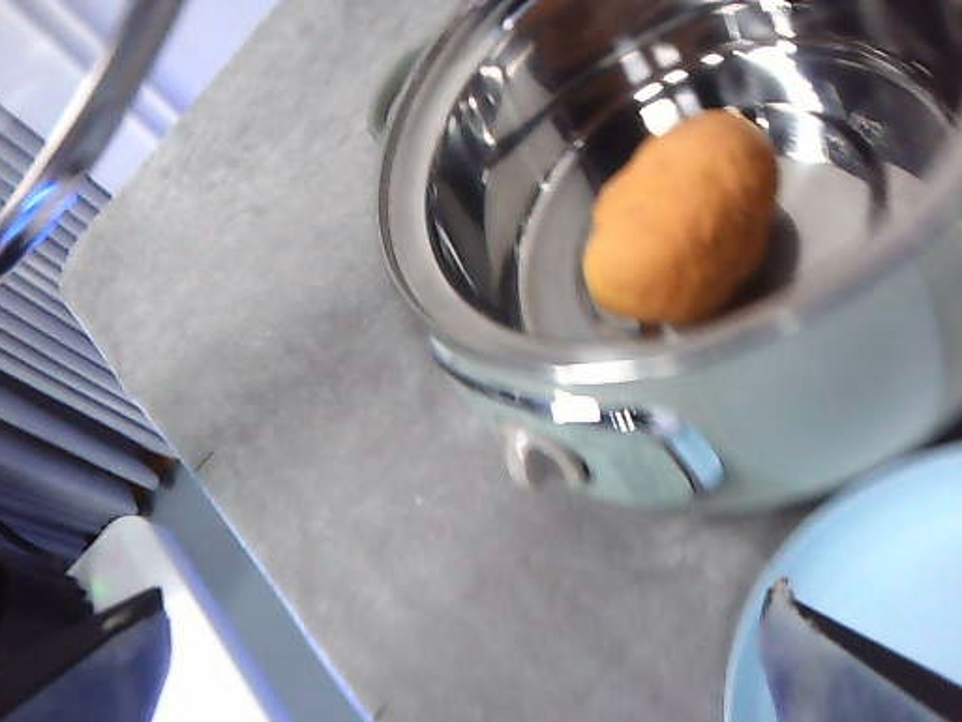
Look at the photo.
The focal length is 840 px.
To grasp the potato, the jaws have to slide right.
Taken left-right from the claw, the light blue plate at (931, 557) is located 17.1 cm right.
The gripper's remaining advance to be level with the potato is 20.3 cm.
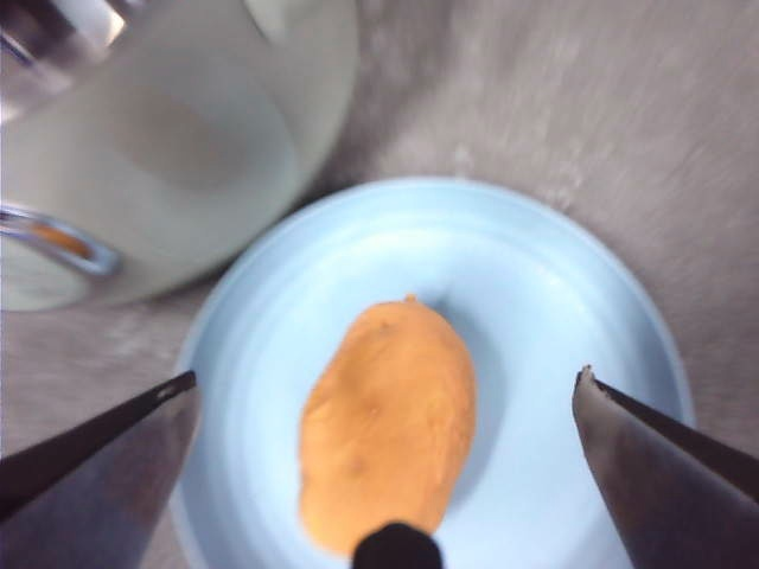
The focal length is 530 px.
To grasp the light blue plate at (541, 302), the jaws have to slide right.
The gripper's remaining advance to be level with the light blue plate is 10.0 cm.
